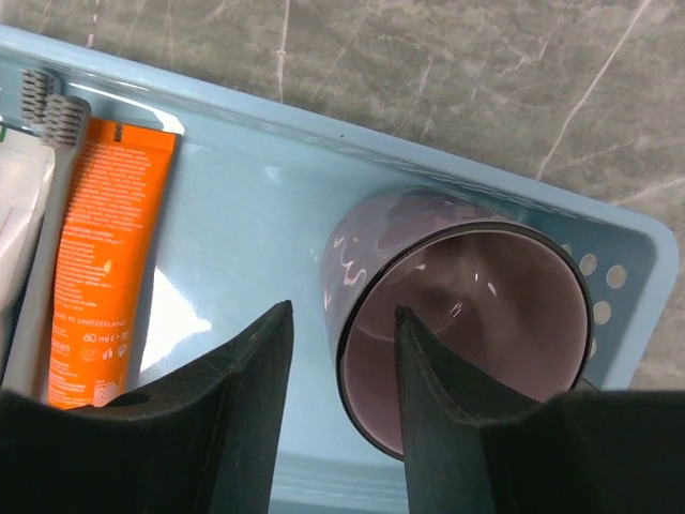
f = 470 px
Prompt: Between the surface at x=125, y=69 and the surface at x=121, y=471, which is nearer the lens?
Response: the surface at x=121, y=471

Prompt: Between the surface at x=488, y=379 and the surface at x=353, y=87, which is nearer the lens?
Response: the surface at x=488, y=379

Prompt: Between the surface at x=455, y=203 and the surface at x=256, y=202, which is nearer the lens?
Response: the surface at x=455, y=203

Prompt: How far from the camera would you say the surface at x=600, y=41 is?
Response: 21.5 cm

